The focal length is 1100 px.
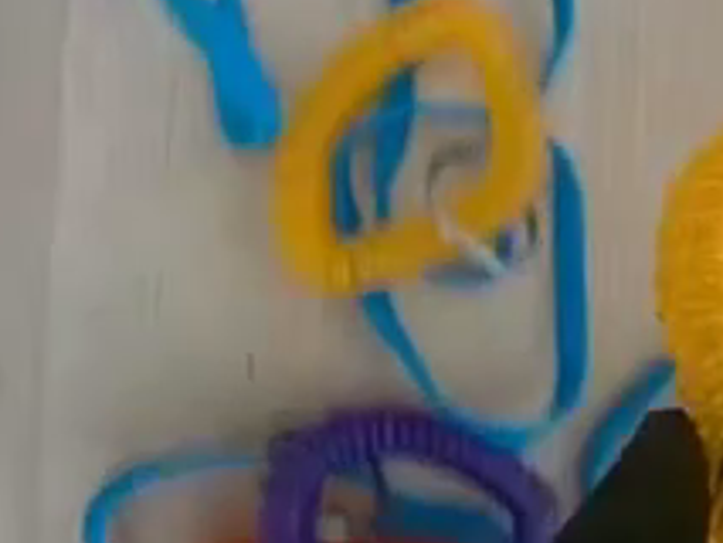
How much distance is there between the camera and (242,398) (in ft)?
0.652

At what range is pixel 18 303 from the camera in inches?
7.63

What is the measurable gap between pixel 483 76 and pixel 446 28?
11 mm

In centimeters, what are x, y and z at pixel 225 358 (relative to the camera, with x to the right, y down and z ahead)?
(-2.2, 1.5, 19.8)

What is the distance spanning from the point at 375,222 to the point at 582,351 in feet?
0.152

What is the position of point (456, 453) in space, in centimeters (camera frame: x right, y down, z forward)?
(1.7, 3.2, 19.7)

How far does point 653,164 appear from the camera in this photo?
20.8 cm

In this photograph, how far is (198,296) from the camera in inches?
7.78

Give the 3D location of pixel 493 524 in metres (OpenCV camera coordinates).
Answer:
(0.025, 0.046, 0.200)

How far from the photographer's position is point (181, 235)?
0.197m

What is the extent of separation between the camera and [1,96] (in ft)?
0.631

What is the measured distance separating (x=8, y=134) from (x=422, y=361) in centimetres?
7.8

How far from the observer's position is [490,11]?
0.199 m

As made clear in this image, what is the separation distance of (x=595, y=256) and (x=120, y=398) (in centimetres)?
8.8

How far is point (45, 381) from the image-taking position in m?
0.195

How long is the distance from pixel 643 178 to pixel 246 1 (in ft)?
0.260

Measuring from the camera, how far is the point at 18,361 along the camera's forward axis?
194mm

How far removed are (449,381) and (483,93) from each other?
0.174 ft
